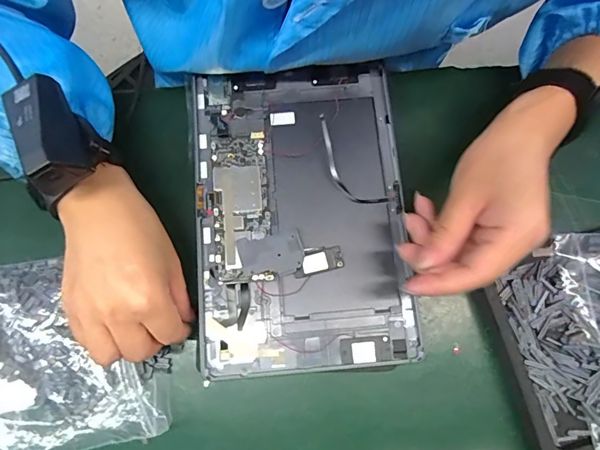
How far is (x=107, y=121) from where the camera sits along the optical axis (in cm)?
32.3

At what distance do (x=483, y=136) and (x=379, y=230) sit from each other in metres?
0.10

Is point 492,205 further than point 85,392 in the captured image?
No

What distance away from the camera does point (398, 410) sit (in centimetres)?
32.0

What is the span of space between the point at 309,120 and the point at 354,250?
0.12 meters

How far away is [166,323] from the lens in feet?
0.91

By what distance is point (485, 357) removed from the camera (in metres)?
0.33

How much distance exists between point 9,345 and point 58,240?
3.50 inches

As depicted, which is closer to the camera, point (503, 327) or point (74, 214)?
point (74, 214)

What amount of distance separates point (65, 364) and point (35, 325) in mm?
39

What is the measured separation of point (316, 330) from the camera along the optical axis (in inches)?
12.30

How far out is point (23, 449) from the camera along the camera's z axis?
313mm

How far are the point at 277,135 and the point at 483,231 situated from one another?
18.1cm

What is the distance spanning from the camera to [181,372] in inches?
12.85

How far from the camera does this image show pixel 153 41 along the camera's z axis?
359 millimetres

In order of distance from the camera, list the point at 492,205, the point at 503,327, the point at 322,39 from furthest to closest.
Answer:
the point at 503,327, the point at 322,39, the point at 492,205

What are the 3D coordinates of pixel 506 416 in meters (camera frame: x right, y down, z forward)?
(0.160, 0.148, 0.317)

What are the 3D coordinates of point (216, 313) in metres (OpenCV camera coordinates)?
(-0.064, 0.068, 0.313)

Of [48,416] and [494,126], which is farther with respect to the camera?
[48,416]

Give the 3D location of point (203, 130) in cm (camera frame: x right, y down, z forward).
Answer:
(-8.1, -7.9, 34.5)

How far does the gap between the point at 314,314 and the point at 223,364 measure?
0.252 feet

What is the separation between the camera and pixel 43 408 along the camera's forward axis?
0.32 meters

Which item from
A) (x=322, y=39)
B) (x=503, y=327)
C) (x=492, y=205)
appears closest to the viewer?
(x=492, y=205)
